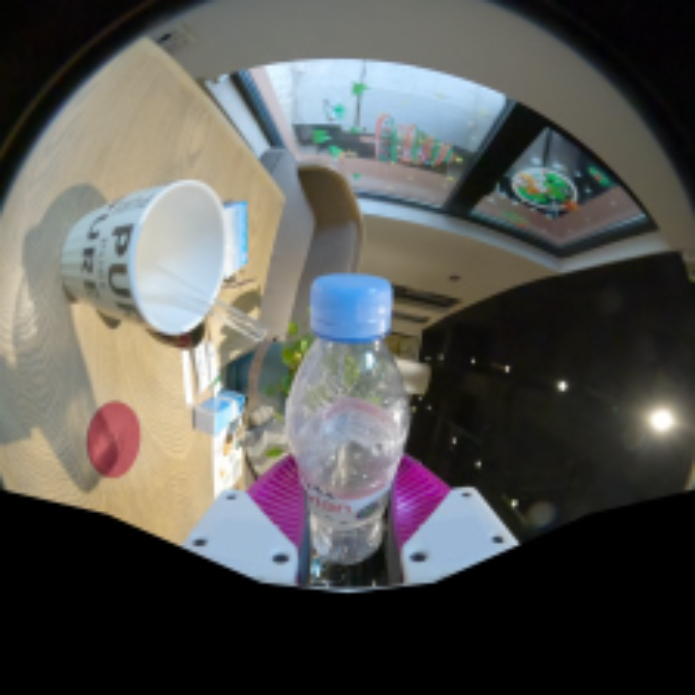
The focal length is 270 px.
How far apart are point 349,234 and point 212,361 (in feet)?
4.03

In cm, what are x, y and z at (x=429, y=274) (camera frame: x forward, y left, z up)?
(276.5, -86.6, 76.9)

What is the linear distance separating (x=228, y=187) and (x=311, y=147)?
43.75 inches

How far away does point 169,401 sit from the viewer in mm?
298

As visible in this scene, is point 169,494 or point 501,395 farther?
point 501,395

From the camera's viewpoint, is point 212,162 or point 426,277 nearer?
point 212,162

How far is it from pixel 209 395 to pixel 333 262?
1.15 metres

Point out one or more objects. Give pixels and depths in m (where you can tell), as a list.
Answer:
- light blue cap [352,305]
- clear plastic water bottle [349,420]
- white paper cup [162,255]: 0.152 m
- pale table [79,172]

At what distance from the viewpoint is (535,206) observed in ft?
3.54

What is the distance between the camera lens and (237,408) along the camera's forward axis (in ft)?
1.48

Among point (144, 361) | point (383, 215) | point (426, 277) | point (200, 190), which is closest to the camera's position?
point (200, 190)

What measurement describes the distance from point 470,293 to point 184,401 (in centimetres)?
337.3

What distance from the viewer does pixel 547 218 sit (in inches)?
44.70

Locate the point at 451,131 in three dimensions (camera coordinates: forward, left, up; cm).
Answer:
(79.2, -42.7, 89.4)

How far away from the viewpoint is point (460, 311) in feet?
14.93

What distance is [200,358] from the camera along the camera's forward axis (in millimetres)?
357

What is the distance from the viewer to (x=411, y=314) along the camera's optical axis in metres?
5.55

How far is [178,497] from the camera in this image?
314mm
